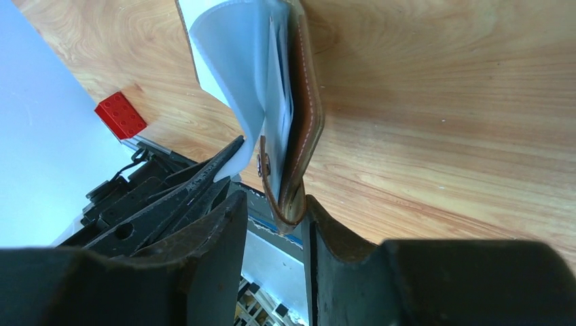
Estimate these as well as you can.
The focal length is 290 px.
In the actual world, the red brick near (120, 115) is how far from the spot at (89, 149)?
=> ~35.4 centimetres
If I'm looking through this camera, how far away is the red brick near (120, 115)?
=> ~42.7 centimetres
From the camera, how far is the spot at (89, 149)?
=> ~69.4 centimetres
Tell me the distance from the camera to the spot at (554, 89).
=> ~9.0 centimetres
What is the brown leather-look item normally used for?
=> Holding cards or money
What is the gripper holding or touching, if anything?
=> The gripper's fingers are at the end of a brown leather-look wallet or card holder and seem to be gripping it.
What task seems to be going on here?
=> The gripper seems to be picking up or moving a brown wallet-like item over a wooden table.
